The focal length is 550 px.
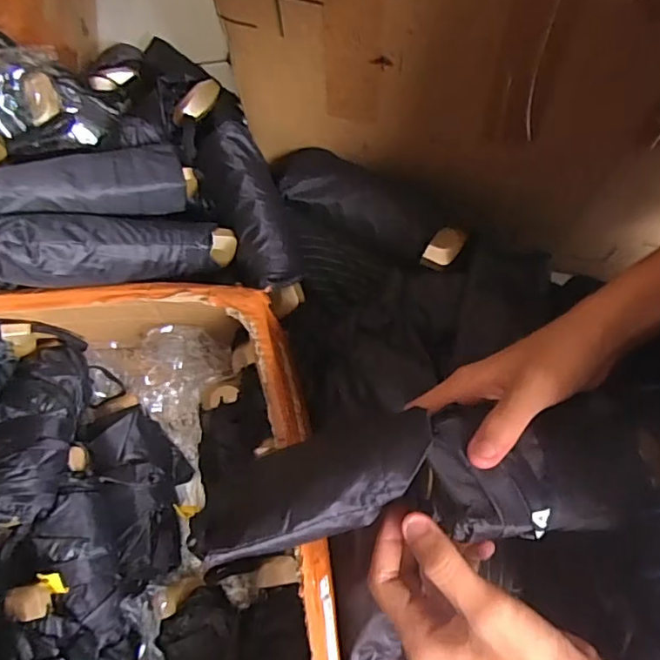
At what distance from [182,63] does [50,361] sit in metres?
0.422

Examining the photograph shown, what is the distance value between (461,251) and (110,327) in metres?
0.328

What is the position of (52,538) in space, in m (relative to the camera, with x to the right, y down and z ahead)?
(-0.226, 0.171, 0.457)

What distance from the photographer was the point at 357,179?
0.499 meters

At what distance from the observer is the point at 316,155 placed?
0.516 m

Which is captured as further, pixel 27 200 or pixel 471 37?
pixel 27 200

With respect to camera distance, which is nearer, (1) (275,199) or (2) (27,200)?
(2) (27,200)

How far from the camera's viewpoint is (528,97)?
0.393 meters

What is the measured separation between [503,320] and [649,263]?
0.503 feet

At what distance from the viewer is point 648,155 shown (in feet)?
1.367

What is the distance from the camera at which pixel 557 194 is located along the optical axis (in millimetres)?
479

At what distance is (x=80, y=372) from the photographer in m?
0.519

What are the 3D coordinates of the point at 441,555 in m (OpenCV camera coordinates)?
(0.053, 0.107, 0.257)

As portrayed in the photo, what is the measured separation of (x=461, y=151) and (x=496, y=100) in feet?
0.190

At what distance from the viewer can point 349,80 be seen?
42.8 cm

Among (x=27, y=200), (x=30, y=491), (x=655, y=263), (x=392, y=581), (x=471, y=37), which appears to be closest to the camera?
(x=392, y=581)

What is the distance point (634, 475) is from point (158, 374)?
458 millimetres

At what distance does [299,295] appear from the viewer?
47.8cm

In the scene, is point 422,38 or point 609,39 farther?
point 422,38

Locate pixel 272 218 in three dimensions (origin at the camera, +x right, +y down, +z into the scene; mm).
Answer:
(-47, -93, 474)

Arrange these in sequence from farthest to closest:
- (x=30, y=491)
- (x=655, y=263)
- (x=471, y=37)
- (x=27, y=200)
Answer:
(x=30, y=491) → (x=27, y=200) → (x=471, y=37) → (x=655, y=263)

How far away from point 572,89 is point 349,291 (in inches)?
9.12

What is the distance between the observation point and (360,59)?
40.7 cm
